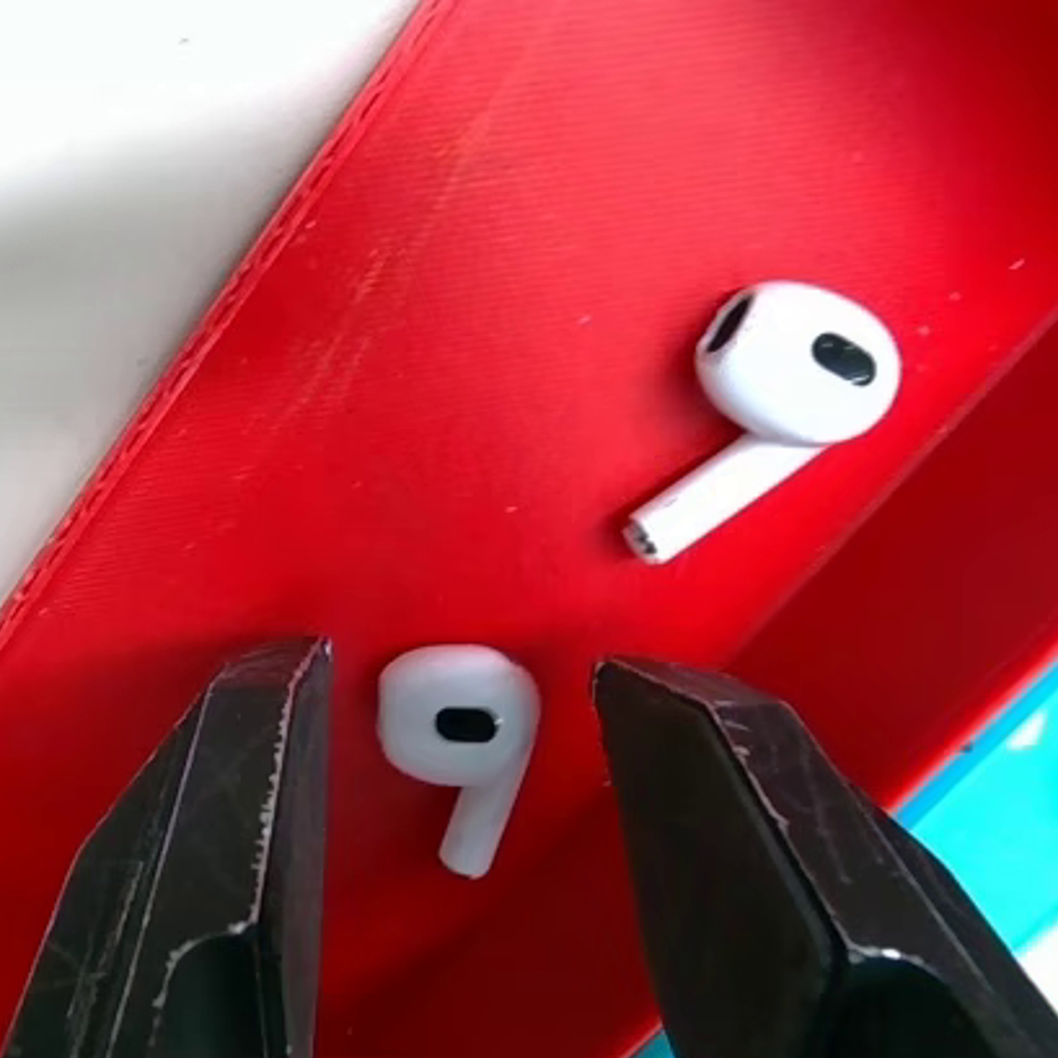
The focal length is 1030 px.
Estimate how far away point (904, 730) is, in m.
0.09
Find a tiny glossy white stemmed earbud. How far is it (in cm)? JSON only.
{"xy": [453, 704], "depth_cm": 10.4}
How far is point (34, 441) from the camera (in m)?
0.10
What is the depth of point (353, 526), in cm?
10.1
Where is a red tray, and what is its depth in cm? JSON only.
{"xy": [397, 446], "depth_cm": 9.9}
